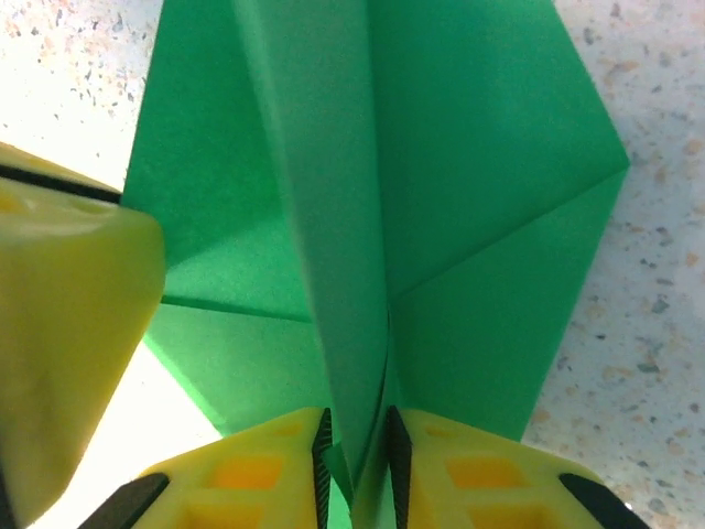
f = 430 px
Please tell me the depth of point (675, 288) as seen from the camera.
0.074 m
Please tell me the depth of point (345, 121) as seen from the camera.
0.075 m
Please tell me the depth of point (334, 89) as seen from the camera.
0.071 m
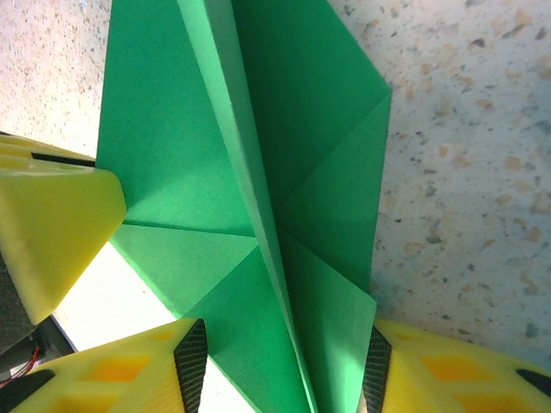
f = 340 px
Please tell me the depth of point (325, 24) as seen from the camera.
0.084 m
Please tell me the depth of point (48, 92) as seen from the camera.
0.232 m
Please tell me the depth of point (191, 138) as seen from the camera.
0.100 m
